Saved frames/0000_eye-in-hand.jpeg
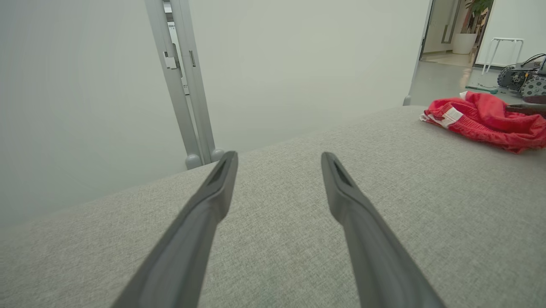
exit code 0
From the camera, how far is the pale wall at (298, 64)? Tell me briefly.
Somewhere near 61.9 cm.
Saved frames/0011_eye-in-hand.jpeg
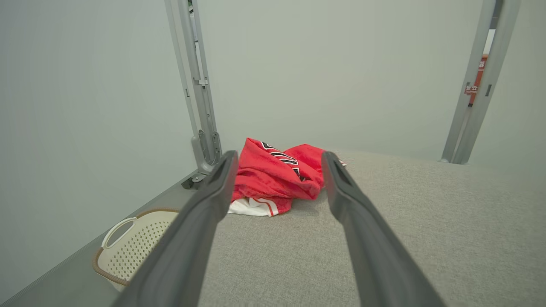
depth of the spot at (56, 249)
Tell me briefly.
I'd say 57.0 cm.
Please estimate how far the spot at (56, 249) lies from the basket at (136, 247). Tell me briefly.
Roughly 21.6 cm in a straight line.
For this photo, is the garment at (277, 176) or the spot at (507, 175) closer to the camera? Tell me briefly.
I'd say the garment at (277, 176).
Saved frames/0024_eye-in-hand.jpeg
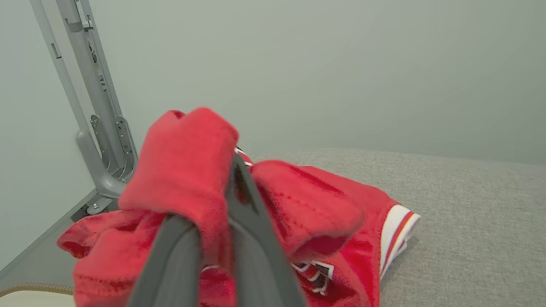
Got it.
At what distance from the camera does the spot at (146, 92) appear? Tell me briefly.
The depth is 82.1 cm.
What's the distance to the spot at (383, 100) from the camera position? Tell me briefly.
It's roughly 68.0 cm from the lens.
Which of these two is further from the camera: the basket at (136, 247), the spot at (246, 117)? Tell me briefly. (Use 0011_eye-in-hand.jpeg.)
It's the spot at (246, 117).
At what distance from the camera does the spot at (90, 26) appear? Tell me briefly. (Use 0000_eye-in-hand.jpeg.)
Looks like 37.7 cm.
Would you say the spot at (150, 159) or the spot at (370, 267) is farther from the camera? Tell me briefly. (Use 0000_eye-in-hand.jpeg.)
That would be the spot at (150, 159).
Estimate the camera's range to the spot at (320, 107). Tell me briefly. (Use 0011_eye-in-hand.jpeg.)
Maybe 81.3 cm.
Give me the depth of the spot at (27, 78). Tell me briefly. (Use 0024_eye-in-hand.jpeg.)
64.4 cm, roughly.
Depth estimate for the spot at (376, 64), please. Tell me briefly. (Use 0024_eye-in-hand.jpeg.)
About 64.9 cm from the camera.
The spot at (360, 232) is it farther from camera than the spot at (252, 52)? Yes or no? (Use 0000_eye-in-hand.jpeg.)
no
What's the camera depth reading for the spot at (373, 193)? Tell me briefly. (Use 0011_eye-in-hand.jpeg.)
Estimated at 35.2 cm.
